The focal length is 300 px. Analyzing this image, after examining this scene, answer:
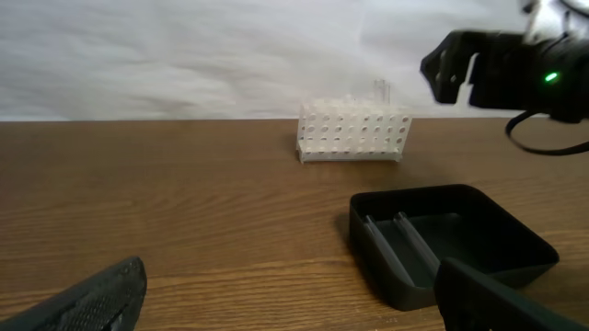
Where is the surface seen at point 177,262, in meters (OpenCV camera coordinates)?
(-0.114, 0.099, 0.306)

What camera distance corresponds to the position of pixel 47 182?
1.312 ft

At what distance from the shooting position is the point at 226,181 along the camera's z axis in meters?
0.43

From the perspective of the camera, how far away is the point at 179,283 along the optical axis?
11.21 inches

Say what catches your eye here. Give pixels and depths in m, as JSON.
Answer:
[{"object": "tray", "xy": [386, 271], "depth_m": 0.273}]

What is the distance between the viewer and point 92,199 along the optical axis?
37.9 cm

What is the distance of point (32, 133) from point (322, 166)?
503mm

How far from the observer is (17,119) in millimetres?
543

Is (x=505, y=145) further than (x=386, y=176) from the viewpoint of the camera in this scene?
Yes

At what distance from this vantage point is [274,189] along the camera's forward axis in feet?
1.40

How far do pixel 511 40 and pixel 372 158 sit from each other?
282 mm

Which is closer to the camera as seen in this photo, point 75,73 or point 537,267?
point 537,267

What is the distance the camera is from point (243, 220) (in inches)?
14.52

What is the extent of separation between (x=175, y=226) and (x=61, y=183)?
0.19m

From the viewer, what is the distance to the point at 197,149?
50.9 cm

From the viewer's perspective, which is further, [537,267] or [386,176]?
[386,176]

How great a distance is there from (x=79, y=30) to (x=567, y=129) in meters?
1.08

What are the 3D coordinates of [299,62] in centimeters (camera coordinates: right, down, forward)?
(2.3, -20.8, 59.3)
